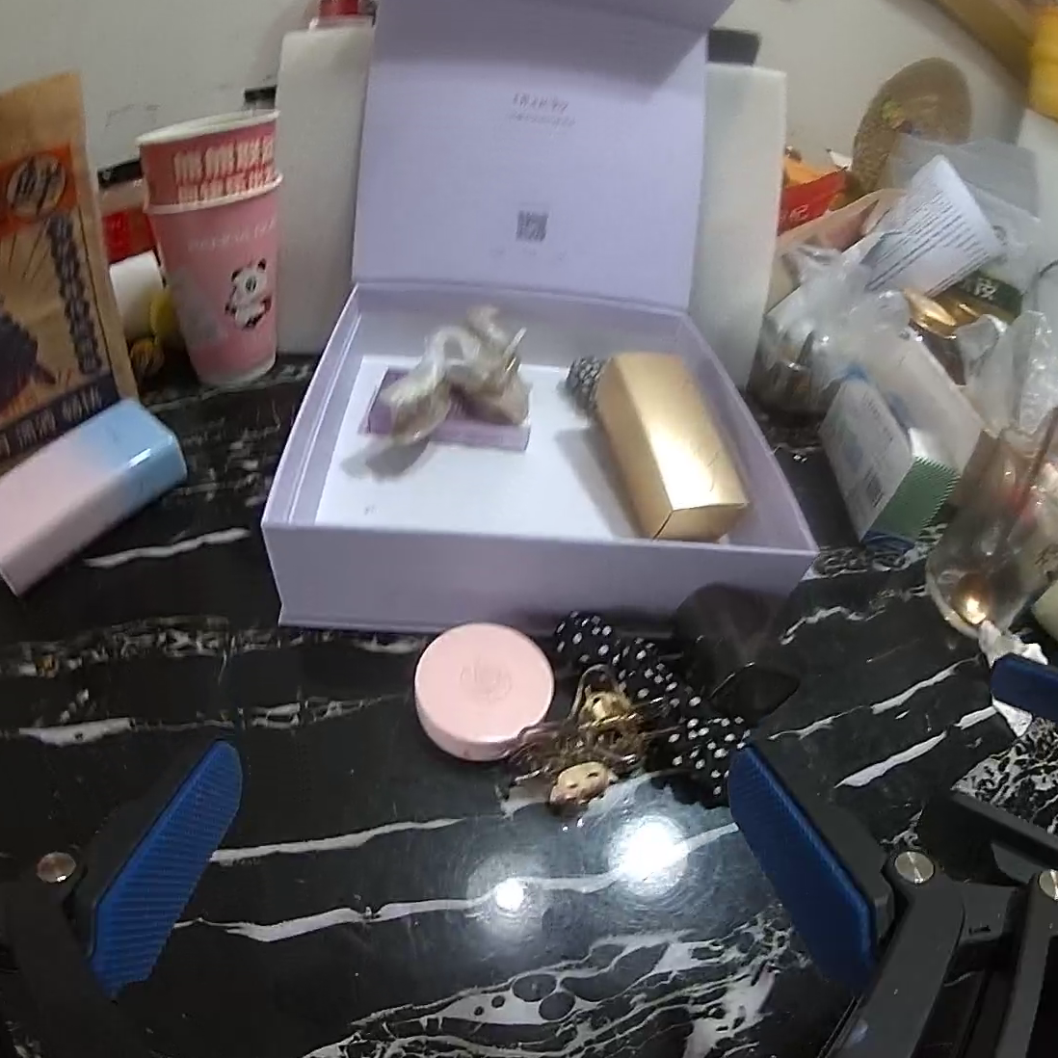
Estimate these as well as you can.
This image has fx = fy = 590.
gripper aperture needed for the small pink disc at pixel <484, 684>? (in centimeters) 5.3 cm
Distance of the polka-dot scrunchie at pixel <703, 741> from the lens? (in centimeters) 20.2 cm
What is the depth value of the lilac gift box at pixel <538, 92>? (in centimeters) 28.8 cm
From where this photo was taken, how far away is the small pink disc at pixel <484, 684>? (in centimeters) 21.1 cm
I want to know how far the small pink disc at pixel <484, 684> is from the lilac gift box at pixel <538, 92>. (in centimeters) 35.8 cm
